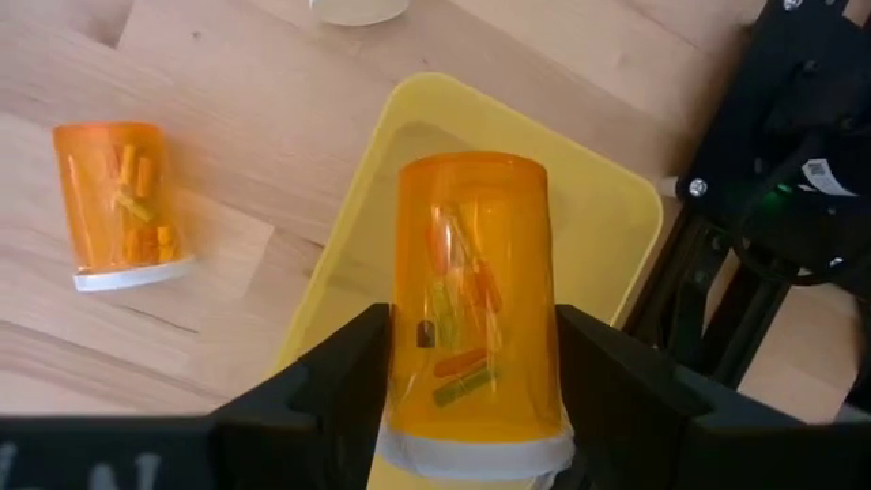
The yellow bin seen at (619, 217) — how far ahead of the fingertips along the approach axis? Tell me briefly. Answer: Roughly 0.144 meters ahead of the tips.
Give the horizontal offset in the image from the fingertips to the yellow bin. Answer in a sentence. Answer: That's 0.094 meters right.
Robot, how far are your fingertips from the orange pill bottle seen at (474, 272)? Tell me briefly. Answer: Around 0.023 meters to the orange pill bottle.
